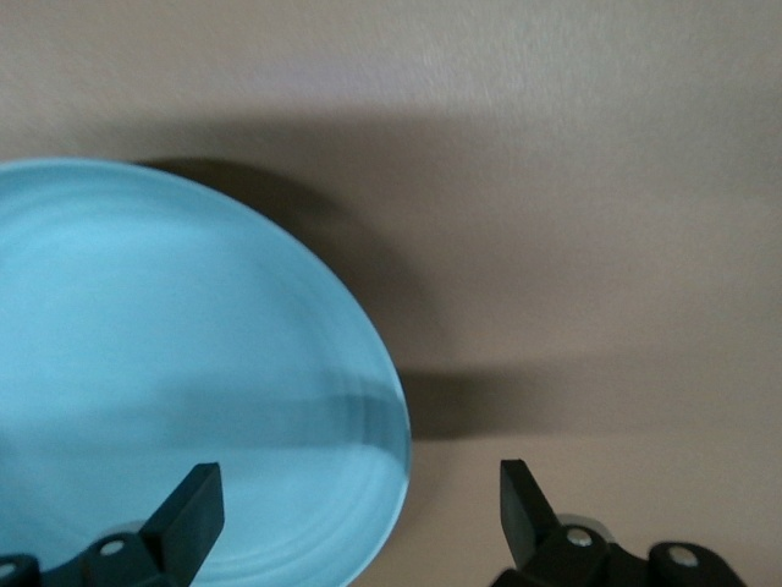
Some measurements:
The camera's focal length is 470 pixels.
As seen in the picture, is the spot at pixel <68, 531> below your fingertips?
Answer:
yes
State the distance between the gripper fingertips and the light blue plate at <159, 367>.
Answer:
roughly 87 millimeters
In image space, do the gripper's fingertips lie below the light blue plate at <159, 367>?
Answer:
yes
